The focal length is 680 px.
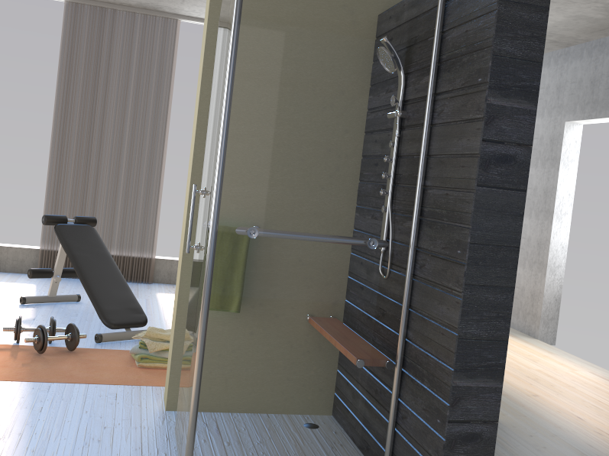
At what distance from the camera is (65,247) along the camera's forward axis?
16.7 ft

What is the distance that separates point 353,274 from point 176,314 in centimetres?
112

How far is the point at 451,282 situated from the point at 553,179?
14.3 ft

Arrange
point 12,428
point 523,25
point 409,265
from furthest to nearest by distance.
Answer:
point 12,428 → point 409,265 → point 523,25

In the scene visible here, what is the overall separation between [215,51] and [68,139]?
13.6ft

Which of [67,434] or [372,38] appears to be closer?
[372,38]

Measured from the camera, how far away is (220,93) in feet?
8.84

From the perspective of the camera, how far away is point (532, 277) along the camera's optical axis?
659cm

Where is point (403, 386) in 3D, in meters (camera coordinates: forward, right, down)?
(2.81, 0.40, 0.65)

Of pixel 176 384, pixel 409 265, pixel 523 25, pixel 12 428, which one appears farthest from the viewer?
pixel 176 384

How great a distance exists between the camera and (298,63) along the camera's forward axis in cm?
259

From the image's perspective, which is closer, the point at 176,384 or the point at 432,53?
the point at 432,53

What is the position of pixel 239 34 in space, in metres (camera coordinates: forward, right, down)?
(2.53, -0.24, -0.73)

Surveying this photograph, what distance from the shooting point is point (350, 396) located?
9.10 ft

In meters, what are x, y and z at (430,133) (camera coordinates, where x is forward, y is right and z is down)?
(2.76, 0.52, -0.39)

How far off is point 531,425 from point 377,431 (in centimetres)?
148

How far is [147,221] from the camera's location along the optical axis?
694 cm

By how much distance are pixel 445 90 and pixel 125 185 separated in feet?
15.8

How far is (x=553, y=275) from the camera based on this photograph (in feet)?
21.0

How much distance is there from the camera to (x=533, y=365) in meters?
5.36

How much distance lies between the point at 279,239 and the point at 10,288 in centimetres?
422

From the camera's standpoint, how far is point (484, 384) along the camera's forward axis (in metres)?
2.45

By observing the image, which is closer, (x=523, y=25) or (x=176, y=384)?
(x=523, y=25)
